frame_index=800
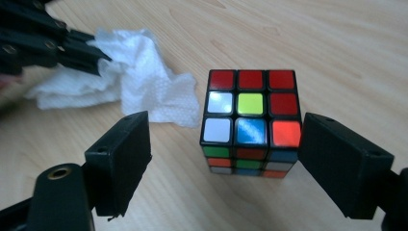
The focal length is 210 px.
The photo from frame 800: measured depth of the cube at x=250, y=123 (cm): 11.7
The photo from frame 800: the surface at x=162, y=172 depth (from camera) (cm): 16.8
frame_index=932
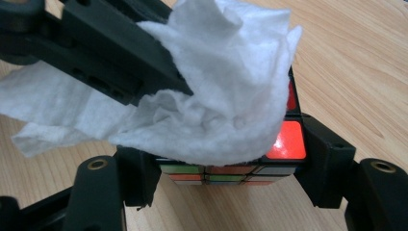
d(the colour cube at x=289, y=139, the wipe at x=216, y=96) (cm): 3.2
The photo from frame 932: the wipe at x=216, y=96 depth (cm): 5.3
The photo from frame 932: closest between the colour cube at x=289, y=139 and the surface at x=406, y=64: colour cube at x=289, y=139
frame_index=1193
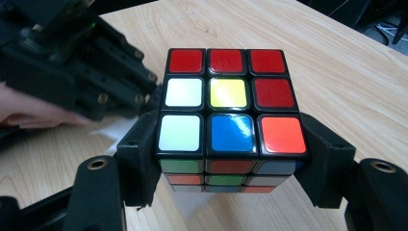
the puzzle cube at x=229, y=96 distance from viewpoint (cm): 7.7
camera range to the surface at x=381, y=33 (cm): 129.7
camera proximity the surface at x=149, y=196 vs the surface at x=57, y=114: surface at x=149, y=196
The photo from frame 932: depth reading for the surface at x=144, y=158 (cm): 6.5
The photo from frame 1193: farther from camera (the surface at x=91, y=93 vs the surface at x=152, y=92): surface at x=152, y=92
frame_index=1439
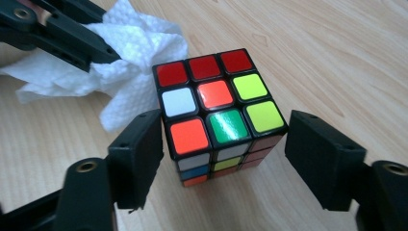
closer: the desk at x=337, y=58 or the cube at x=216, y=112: cube
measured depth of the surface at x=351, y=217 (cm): 12.9
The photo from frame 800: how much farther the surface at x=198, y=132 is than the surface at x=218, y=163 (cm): 4.4
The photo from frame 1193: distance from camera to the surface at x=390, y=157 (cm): 19.2
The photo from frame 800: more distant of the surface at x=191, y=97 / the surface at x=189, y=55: surface at x=189, y=55
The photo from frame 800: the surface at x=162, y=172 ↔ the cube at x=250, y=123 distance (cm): 8.9
